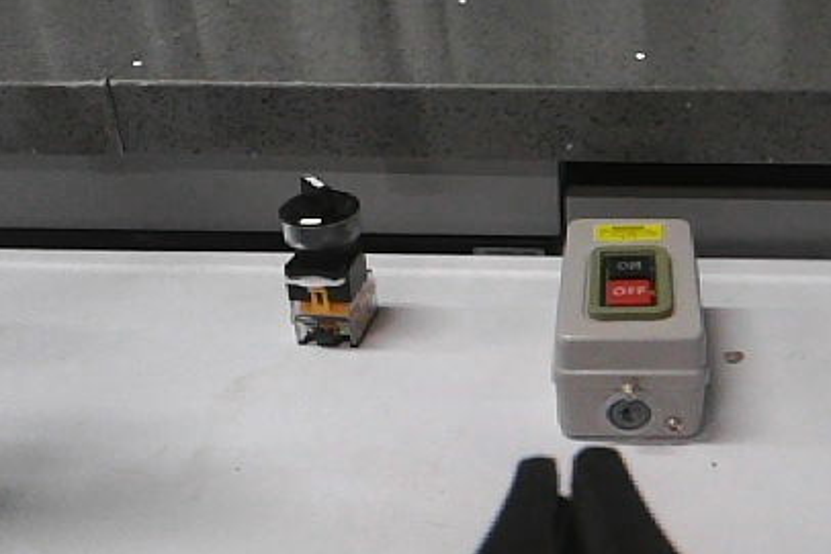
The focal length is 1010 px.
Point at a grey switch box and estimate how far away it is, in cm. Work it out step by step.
Pixel: (629, 368)
Opposite edges: (557, 329), (703, 329)
Apparent size = 703 - 557 = 146 px
True size ≈ 5.4 cm
Depth = focal length × true size / apparent size = 1010 × 5.4 / 146 = 37.4 cm
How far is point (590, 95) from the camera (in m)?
0.476
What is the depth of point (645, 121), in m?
0.480
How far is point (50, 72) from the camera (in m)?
0.507
